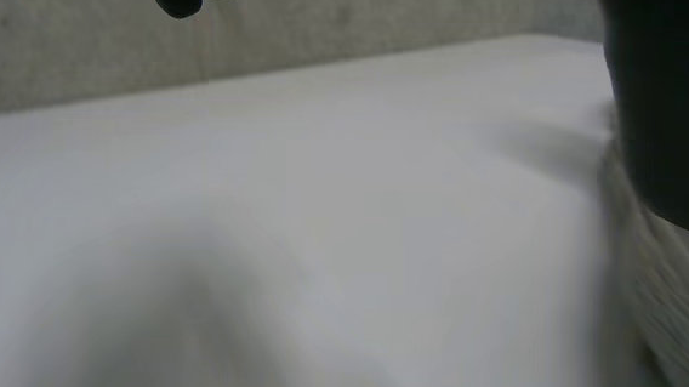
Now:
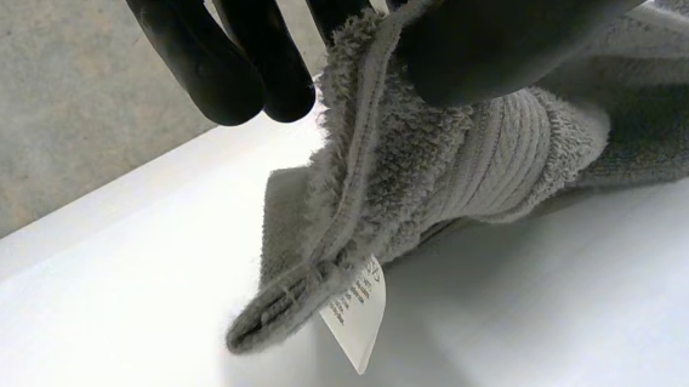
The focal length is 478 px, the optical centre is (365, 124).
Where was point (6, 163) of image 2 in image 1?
out of view
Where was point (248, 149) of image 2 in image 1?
[42, 151]
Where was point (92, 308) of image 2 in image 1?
out of view
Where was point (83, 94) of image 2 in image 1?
out of view
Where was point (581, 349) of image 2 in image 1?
out of view
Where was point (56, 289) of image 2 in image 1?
out of view
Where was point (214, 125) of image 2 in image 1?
[22, 108]
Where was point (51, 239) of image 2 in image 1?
out of view
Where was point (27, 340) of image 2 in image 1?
out of view
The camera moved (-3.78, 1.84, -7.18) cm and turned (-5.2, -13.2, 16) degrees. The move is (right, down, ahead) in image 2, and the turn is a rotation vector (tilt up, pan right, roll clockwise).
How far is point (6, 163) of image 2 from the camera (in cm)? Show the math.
In image 1: out of view, so can't triangulate
Depth ≈ 58.6 cm
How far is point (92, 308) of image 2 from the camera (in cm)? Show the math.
In image 1: out of view, so can't triangulate
Depth ≈ 37.0 cm
